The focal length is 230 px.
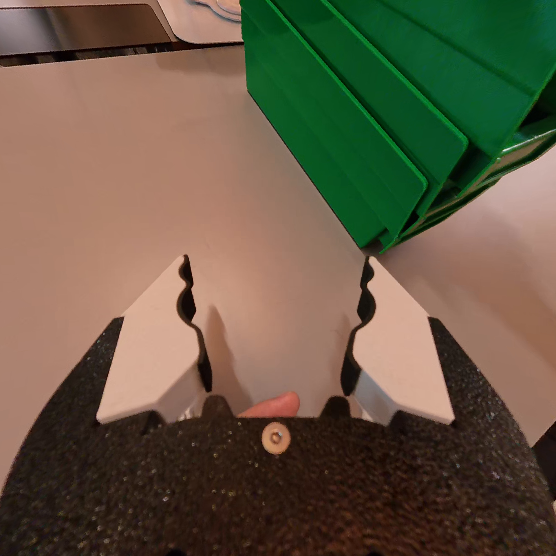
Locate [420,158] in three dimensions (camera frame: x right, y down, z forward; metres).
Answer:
(0.091, -0.076, 0.148)

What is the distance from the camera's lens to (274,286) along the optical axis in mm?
217

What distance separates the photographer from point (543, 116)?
0.145 m

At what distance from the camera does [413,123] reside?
0.469 feet

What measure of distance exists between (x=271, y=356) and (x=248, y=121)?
280 millimetres

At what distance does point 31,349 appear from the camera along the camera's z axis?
16.9 centimetres

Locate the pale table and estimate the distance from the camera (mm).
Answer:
(120,180), 232 mm

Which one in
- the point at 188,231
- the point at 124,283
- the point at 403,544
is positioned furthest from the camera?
the point at 188,231

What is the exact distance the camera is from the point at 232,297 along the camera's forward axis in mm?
207

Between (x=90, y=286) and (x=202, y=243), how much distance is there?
9.5cm

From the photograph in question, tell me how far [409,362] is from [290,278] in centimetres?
15.7

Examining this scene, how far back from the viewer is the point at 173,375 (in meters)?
0.066

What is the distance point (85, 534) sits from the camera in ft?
0.125

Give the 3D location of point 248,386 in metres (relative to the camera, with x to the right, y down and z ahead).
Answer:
(-0.023, 0.085, 0.183)

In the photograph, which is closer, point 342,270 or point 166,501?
point 166,501

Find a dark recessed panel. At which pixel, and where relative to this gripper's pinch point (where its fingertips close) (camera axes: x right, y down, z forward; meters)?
[75, 27], offset (-0.261, -0.309, 0.148)

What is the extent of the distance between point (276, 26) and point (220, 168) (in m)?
0.131

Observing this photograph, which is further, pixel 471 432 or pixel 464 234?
pixel 464 234

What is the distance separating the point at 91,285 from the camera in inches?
7.54
